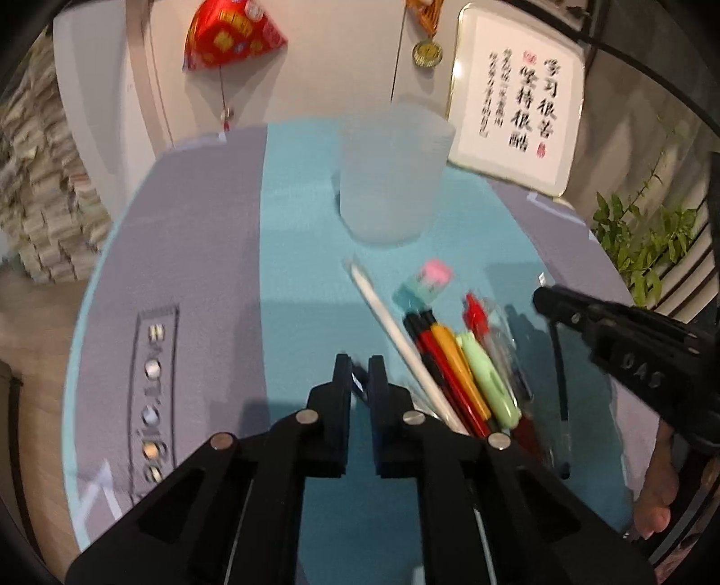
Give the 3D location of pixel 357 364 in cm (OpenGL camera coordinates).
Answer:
(-0.2, -4.1, -15.8)

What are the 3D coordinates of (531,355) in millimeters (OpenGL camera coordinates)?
(123, -45, -169)

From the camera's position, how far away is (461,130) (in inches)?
10.72

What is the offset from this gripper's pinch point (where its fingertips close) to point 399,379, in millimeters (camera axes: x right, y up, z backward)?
(22, -15, -24)

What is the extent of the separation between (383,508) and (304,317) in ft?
0.405

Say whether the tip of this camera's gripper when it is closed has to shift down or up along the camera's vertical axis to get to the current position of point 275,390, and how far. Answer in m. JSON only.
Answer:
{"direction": "down", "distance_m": 0.020}

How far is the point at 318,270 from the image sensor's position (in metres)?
0.194

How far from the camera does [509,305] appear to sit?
0.632 ft

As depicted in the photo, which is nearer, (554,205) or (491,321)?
(491,321)

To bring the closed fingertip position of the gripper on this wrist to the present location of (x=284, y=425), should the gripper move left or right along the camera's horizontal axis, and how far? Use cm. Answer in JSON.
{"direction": "left", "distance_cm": 2.3}

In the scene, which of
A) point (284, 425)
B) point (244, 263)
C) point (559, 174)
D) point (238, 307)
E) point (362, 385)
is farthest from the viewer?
point (559, 174)

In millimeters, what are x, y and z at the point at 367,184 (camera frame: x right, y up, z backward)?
(4, 70, -168)

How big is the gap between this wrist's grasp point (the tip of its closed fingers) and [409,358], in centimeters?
4.0

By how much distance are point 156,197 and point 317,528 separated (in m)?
0.331

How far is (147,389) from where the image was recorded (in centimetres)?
12.9

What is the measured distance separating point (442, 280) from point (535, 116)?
10.95 inches

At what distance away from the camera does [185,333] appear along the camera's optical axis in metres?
0.155

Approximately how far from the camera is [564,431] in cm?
13.5

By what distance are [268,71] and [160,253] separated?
1.528ft

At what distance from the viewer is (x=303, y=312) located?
0.174 metres

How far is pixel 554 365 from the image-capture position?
0.541ft

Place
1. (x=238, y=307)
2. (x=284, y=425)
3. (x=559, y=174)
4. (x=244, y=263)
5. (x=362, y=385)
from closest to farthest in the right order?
(x=284, y=425)
(x=362, y=385)
(x=238, y=307)
(x=244, y=263)
(x=559, y=174)

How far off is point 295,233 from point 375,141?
101 millimetres

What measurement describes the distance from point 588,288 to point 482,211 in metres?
0.141

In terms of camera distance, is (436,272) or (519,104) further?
(519,104)

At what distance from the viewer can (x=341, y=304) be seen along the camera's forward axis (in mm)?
180

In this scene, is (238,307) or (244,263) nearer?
(238,307)
